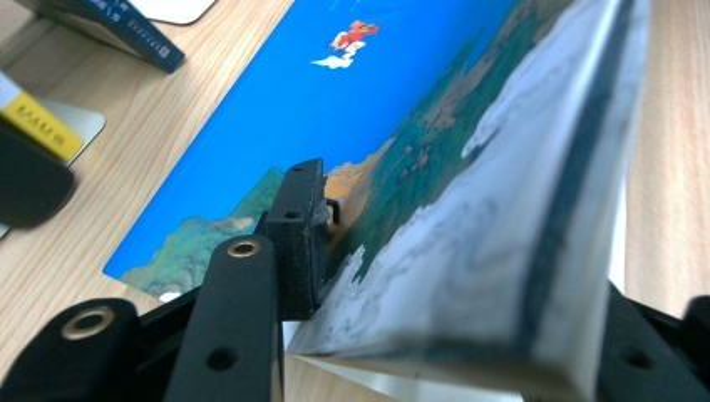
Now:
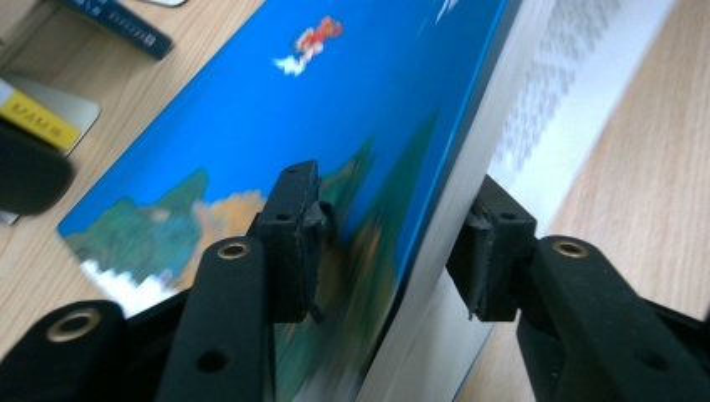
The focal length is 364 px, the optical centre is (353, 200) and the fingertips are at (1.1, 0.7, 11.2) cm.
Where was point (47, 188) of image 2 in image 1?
[48, 198]
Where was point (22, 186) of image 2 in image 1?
[21, 194]
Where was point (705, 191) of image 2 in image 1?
out of view
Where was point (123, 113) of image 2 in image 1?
[131, 124]
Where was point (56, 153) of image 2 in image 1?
[57, 161]
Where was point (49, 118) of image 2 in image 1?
[54, 124]
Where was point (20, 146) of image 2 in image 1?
[24, 150]
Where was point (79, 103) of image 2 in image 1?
[82, 113]
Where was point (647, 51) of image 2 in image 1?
[647, 66]
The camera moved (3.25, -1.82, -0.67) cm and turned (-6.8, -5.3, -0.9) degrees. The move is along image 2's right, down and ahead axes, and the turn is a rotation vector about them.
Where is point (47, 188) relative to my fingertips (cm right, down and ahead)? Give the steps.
Match in image 1: (48, 198)
Lens distortion: small
Without the rotation = (48, 198) rotated by (6.8, 5.3, 0.9) degrees = (100, 152)
Disparity in x = 100 − 47 = 53 px
Pixels from centre = 100 − 353 = -253 px
Depth = (focal length × move right − pixels from centre × move ahead) ÷ disparity = (364 × 3.25 − (-253) × (-0.67)) ÷ 53 = (1183 − 169.51) ÷ 53 = 1013.49 ÷ 53 = 19.1 cm
Right of the camera = (x − centre x) × depth ÷ focal length = (47 − 353) × 19.1 ÷ 364 = -16.1 cm
Down from the camera = (y − centre y) × depth ÷ focal length = (188 − 200) × 19.1 ÷ 364 = -0.6 cm
Offset = (right, down, depth) − fingertips = (-16.1, -0.6, 19.1) − (1.1, 0.7, 11.2) = (-17.2, -1.3, 7.9) cm
Would the fingertips close on that exact spot? no
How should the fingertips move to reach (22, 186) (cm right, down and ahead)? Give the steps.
Match in image 1: (21, 194)
Lens distortion: small
Without the rotation = (21, 194) rotated by (6.8, 5.3, 0.9) degrees = (76, 148)
Disparity in x = 76 − 22 = 54 px
Pixels from centre = 76 − 353 = -277 px
Depth = (focal length × move right − pixels from centre × move ahead) ÷ disparity = (364 × 3.25 − (-277) × (-0.67)) ÷ 54 = (1183 − 185.59) ÷ 54 = 997.41 ÷ 54 = 18.5 cm
Right of the camera ≈ -17.0 cm
Down from the camera ≈ -0.7 cm
Offset = (right, down, depth) − fingertips = (-17.0, -0.7, 18.5) − (1.1, 0.7, 11.2) = (-18.1, -1.4, 7.3) cm
Would the fingertips close on that exact spot? no
